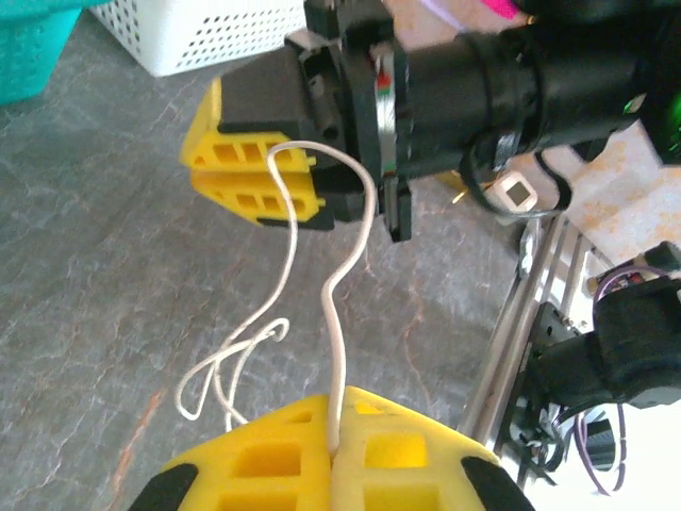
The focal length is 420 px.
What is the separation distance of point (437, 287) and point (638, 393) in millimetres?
180

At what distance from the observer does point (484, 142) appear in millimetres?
170

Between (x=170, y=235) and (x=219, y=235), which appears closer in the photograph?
(x=170, y=235)

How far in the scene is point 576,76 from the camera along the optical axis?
0.164 meters

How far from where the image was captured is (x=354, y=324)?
341 millimetres

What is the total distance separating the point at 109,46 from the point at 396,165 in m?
0.315

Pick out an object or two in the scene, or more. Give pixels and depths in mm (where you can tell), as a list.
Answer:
- table (96, 267): 260 mm
- white cable (331, 320)

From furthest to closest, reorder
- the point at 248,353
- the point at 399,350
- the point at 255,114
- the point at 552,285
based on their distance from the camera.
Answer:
the point at 552,285
the point at 399,350
the point at 248,353
the point at 255,114

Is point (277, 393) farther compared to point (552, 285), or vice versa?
point (552, 285)

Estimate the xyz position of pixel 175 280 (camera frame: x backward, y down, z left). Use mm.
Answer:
(-282, 16, 108)

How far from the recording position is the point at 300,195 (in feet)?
0.594

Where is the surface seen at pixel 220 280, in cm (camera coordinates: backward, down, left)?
(-29.9, 1.7, 8.2)

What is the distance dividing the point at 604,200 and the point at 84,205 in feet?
2.138

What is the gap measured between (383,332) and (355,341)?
0.030 metres

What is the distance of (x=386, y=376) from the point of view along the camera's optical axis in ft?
1.090

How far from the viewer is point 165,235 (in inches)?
11.60

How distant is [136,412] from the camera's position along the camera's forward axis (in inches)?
9.22

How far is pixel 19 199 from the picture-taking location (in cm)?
25.7
